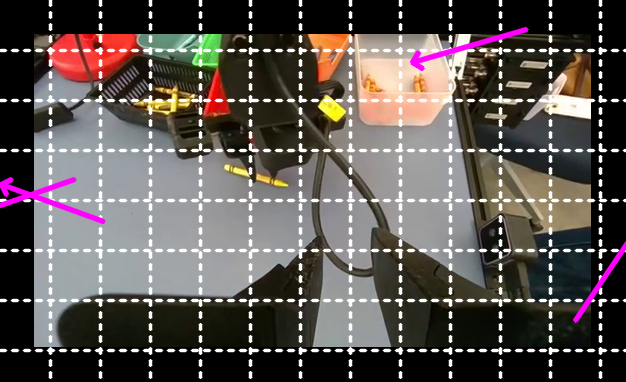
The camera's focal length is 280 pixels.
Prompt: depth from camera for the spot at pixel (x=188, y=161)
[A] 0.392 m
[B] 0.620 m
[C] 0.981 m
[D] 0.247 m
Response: A

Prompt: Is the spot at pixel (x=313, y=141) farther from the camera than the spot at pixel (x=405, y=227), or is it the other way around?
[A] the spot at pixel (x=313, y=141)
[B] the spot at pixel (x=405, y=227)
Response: B

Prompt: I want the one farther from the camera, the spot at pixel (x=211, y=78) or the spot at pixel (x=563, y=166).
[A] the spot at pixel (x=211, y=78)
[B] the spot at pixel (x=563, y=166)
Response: B

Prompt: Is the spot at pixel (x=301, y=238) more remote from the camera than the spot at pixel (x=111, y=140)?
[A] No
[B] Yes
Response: A

